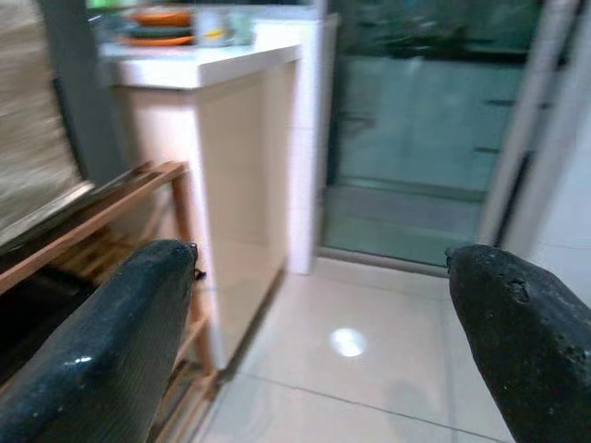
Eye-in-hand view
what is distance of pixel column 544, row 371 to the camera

0.065 m

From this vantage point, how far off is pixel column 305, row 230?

1.196 m

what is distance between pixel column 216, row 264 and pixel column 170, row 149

0.252 m

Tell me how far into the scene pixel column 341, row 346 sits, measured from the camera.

1.072 m

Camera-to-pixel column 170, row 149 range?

0.644 m

